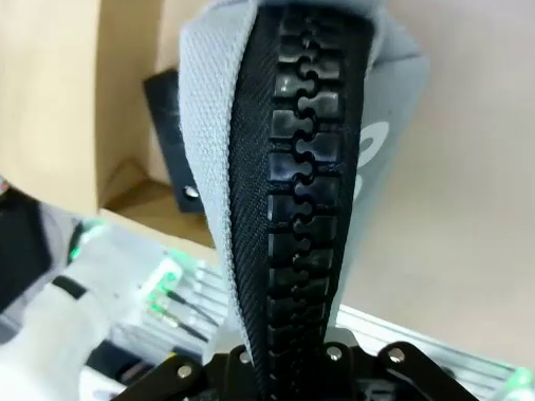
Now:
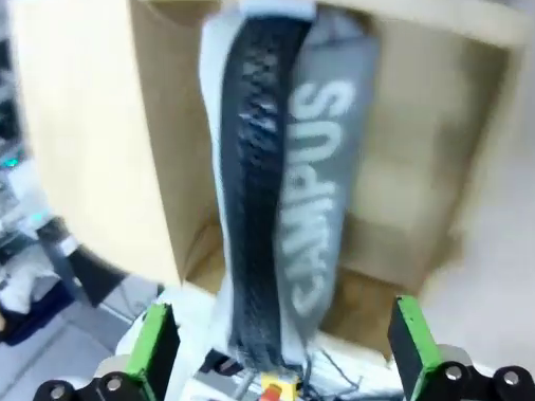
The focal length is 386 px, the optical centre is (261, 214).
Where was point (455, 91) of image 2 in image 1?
hidden
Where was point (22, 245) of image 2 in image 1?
out of view
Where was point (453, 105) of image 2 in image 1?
hidden
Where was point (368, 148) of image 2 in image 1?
hidden
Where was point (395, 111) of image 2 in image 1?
hidden
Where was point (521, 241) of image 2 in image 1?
[401, 181]
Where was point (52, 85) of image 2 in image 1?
[20, 21]
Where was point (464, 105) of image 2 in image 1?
hidden
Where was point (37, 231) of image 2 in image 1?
out of view
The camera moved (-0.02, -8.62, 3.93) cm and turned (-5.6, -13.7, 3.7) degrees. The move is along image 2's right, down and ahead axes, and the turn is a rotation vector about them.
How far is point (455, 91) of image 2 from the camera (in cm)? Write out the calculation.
Same point in image 1: hidden, so can't triangulate
Depth ≈ 20.2 cm
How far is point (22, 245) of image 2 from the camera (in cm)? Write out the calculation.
Same point in image 1: out of view, so can't triangulate
Depth ≈ 206.4 cm
